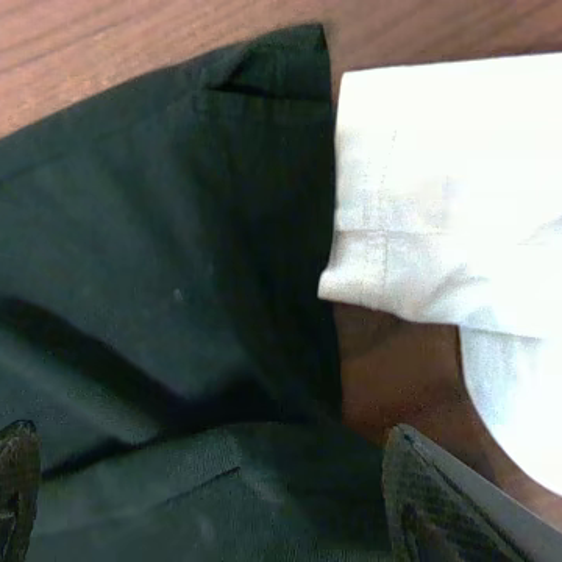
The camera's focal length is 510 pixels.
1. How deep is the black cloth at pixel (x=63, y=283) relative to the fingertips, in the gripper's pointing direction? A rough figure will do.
Something like 0.11 m.
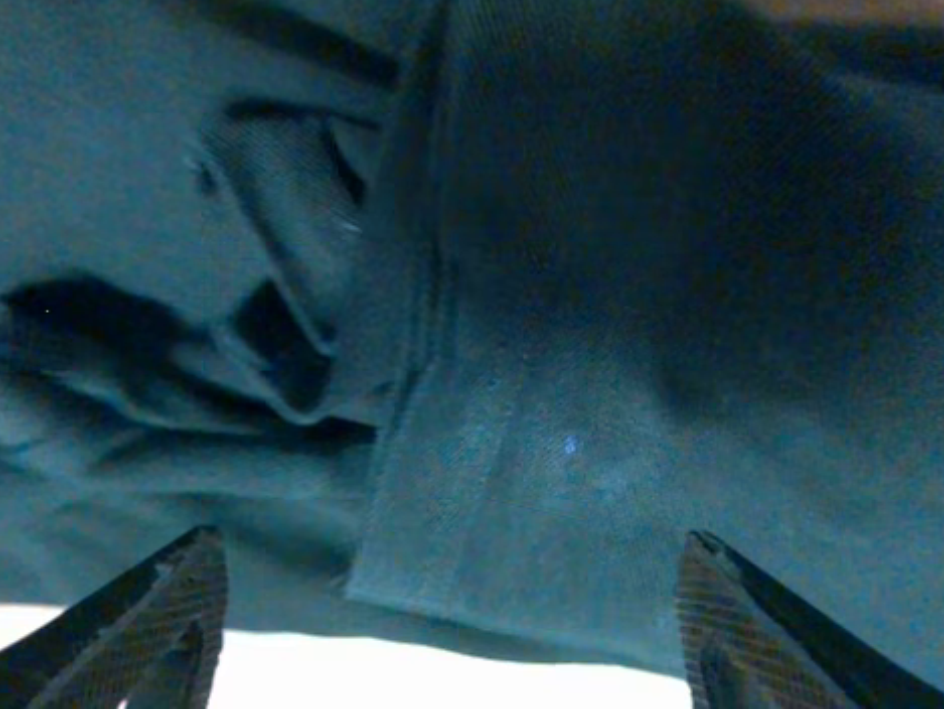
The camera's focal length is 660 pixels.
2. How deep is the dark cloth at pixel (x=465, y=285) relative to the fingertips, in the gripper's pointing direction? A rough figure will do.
Something like 0.05 m.
